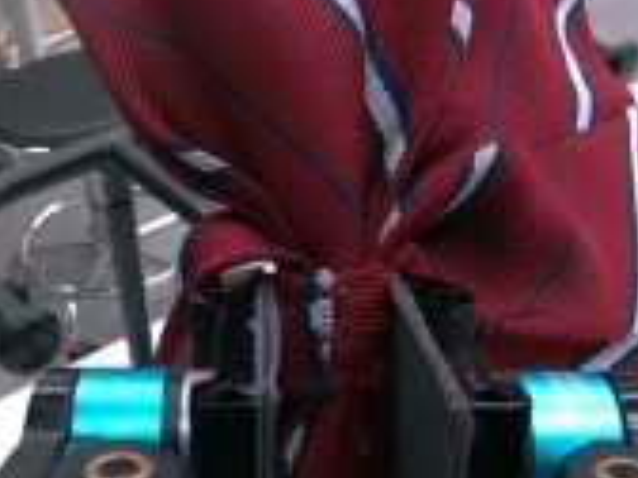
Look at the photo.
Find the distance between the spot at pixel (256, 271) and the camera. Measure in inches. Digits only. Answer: 3.6
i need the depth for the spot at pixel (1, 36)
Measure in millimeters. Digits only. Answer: 2508
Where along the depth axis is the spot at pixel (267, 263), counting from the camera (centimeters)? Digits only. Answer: 9.1
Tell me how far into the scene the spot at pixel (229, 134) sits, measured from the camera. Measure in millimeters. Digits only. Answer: 89
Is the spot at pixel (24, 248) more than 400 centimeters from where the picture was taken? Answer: No.
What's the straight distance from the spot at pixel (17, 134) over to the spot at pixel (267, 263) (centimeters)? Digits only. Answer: 111.6
